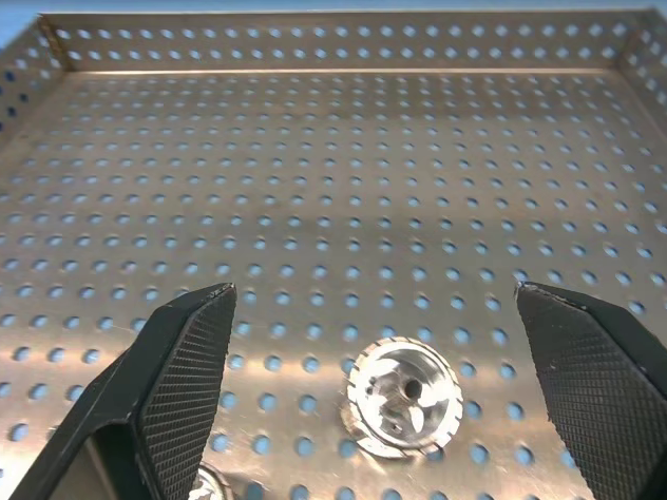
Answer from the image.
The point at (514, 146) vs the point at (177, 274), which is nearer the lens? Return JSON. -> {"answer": "point at (177, 274)"}
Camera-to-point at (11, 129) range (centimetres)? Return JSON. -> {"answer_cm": 27.7}
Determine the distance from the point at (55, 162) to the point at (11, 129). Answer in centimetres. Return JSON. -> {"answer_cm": 4.2}
